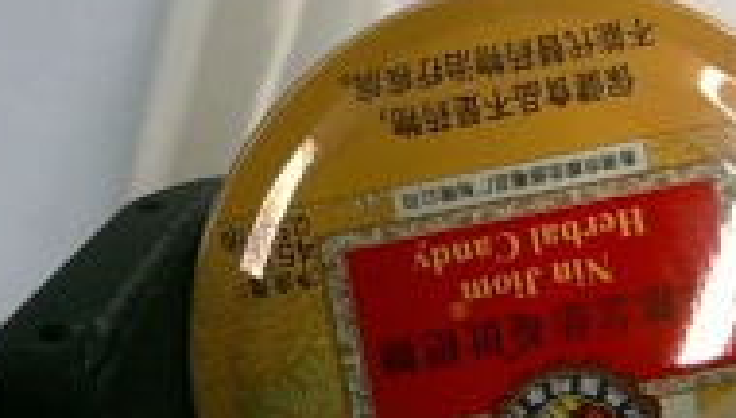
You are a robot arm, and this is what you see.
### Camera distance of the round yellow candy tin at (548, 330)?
7.7 cm

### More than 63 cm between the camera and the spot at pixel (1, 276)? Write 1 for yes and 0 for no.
0

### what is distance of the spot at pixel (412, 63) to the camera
7.8 cm

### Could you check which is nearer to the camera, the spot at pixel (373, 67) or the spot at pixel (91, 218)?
the spot at pixel (373, 67)

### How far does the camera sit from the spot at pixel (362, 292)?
7.9 cm

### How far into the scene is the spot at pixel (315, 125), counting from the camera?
8.0 cm

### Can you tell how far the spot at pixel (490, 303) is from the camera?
7.8 cm

